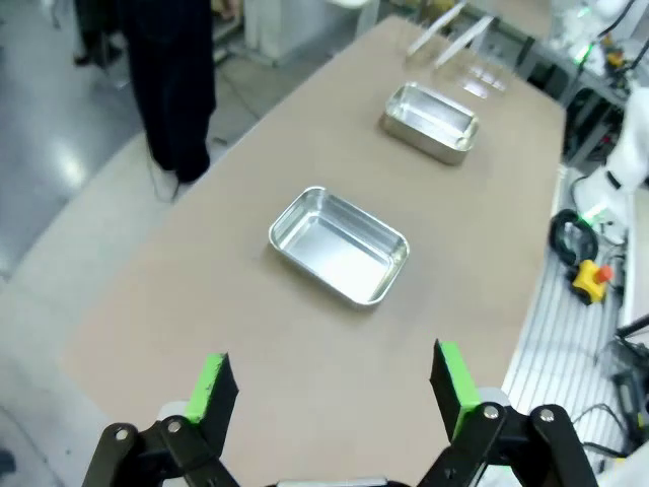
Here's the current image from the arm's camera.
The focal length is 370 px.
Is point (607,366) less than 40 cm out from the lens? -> nope
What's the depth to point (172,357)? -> 47.0 cm
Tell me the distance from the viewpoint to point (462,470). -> 7.6 cm
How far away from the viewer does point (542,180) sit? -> 71.7 cm
